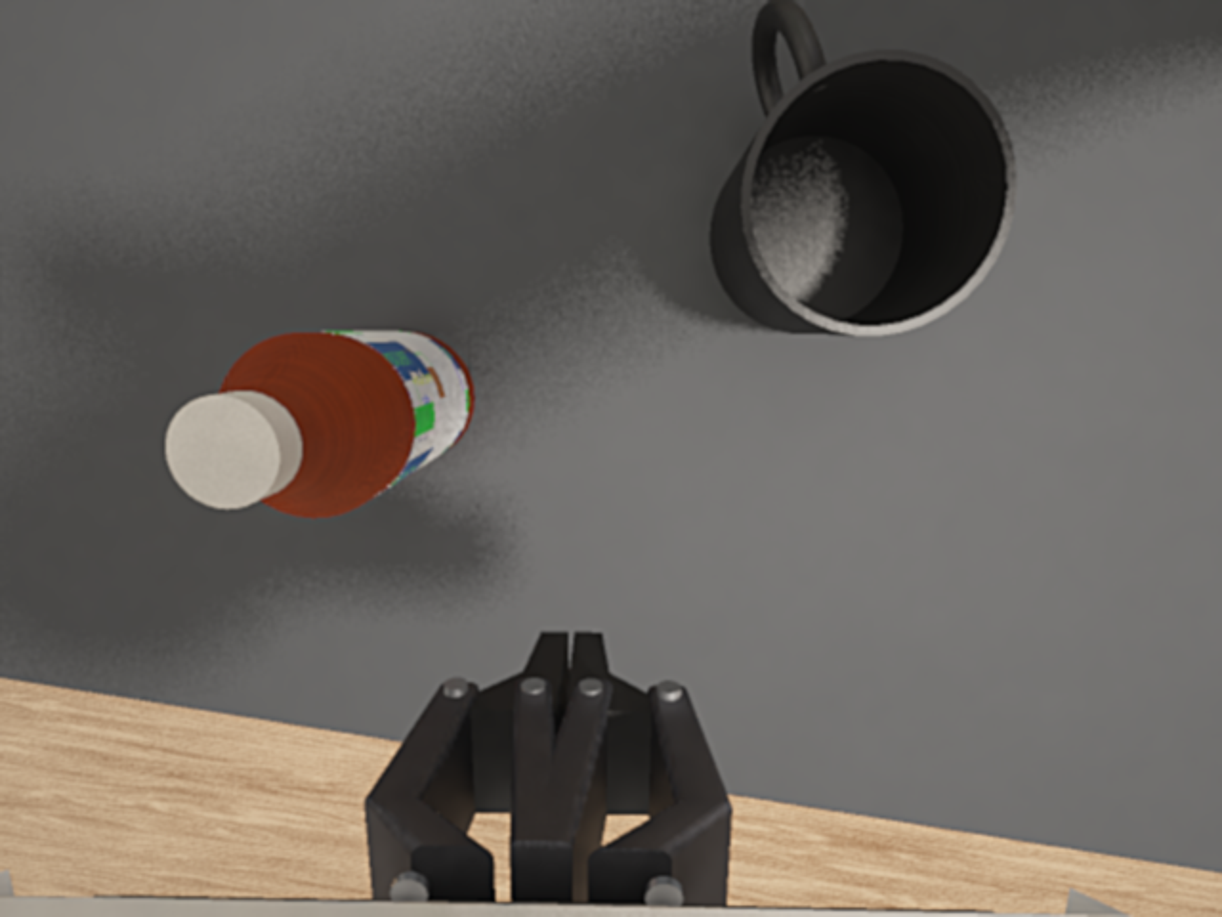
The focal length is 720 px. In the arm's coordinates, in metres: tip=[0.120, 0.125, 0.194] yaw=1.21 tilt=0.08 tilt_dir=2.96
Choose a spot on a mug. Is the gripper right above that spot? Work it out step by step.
Mug: pixel (860, 190)
Where the gripper would land: (601, 494)
Offset right in the image: about 0.117 m
Offset up in the image: about 0.143 m
Image right, in the arm's axes = (cos(yaw), sin(yaw)) = (cos(1.21), sin(1.21)) = (0.353, 0.936)
Image up, in the arm's axes = (-sin(yaw), cos(yaw)) = (-0.936, 0.353)
Move = offset right * image right + offset up * image up = 0.117 * (0.353, 0.936) + 0.143 * (-0.936, 0.353) = (-0.093, 0.160) m
Goal = tip + move = (0.120, 0.125) + (-0.093, 0.160) = (0.027, 0.285) m
Distance to move = sqrt((-0.093)^2 + 0.160^2) = 0.185 m
Lined up (within 0.02 m)? 0.185 >= 0.02, so no
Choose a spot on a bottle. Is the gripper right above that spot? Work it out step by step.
Bottle: pixel (321, 421)
Where the gripper would land: (601, 494)
Offset right in the image: about -0.078 m
Offset up in the image: about 0.053 m
Image right, in the arm's axes = (cos(yaw), sin(yaw)) = (cos(1.21), sin(1.21)) = (0.353, 0.936)
Image up, in the arm's axes = (-sin(yaw), cos(yaw)) = (-0.936, 0.353)
Move = offset right * image right + offset up * image up = -0.078 * (0.353, 0.936) + 0.053 * (-0.936, 0.353) = (-0.077, -0.054) m
Goal = tip + move = (0.120, 0.125) + (-0.077, -0.054) = (0.043, 0.071) m
Distance to move = sqrt((-0.077)^2 + (-0.054)^2) = 0.094 m
Lined up (within 0.02 m)? 0.094 >= 0.02, so no
